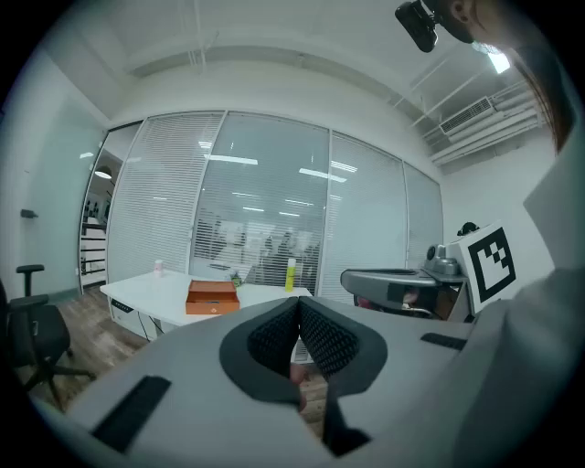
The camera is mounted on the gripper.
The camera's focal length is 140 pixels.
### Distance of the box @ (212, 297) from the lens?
Approximately 2.0 feet.

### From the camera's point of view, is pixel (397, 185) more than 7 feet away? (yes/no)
No.

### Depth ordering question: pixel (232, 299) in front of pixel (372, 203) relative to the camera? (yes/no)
Yes.

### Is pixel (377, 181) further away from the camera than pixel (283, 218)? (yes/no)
Yes.

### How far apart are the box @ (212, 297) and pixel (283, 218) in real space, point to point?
Approximately 2.5 feet.

